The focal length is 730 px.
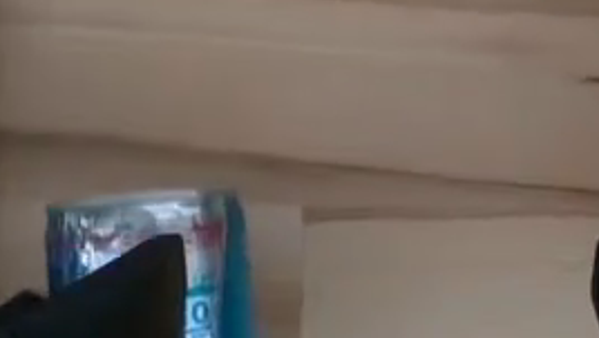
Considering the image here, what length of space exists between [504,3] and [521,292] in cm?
9.3

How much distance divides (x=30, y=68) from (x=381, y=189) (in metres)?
0.110

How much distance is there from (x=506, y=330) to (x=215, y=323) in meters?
0.098

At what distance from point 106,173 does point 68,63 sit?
34 millimetres

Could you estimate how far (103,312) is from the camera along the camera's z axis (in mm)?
77

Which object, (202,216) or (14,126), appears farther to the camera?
(14,126)

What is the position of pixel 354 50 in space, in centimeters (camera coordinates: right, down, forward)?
(1.7, -3.7, 22.4)

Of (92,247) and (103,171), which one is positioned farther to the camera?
(103,171)

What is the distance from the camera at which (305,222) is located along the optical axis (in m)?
0.220

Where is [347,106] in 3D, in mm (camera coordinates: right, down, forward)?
(15, -19, 223)

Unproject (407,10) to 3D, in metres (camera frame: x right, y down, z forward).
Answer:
(0.035, -0.050, 0.226)

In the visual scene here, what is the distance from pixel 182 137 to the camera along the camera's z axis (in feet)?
0.714

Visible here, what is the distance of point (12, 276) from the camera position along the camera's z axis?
8.30 inches

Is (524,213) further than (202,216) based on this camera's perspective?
Yes

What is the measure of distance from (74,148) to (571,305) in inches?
6.29

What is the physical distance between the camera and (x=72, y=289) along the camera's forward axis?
8.2cm

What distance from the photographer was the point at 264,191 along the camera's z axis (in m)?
0.219

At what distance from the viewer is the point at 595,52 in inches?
9.14

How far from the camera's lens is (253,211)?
218 mm

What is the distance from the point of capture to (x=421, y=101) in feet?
0.740
